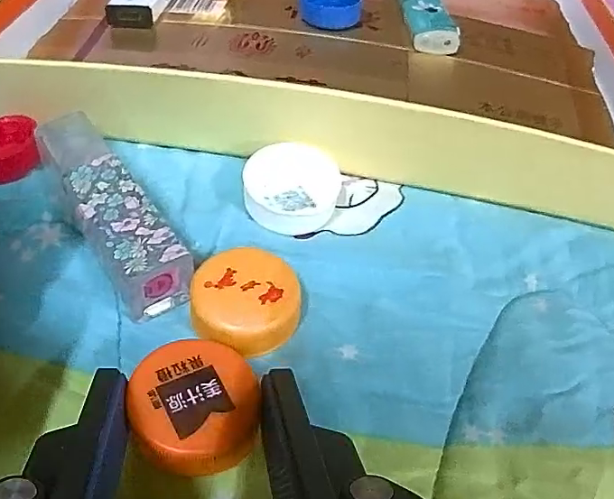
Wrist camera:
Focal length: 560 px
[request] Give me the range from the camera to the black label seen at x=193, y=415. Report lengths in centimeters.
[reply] Somewhere near 11.0 centimetres.
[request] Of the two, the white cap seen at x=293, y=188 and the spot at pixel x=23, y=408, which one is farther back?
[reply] The white cap seen at x=293, y=188 is further.
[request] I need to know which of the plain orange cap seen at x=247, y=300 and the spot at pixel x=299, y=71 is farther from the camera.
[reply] The more distant is the spot at pixel x=299, y=71.
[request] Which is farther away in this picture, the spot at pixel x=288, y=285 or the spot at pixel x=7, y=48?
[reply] The spot at pixel x=7, y=48 sits farther back.
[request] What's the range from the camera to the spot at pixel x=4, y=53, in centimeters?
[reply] Roughly 21.9 centimetres.
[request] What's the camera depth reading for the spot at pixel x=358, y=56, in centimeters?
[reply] Looks like 23.9 centimetres.
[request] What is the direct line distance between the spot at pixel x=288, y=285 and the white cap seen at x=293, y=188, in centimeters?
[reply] I'd say 3.9 centimetres.
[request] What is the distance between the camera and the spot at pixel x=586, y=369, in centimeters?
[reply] Approximately 14.8 centimetres.
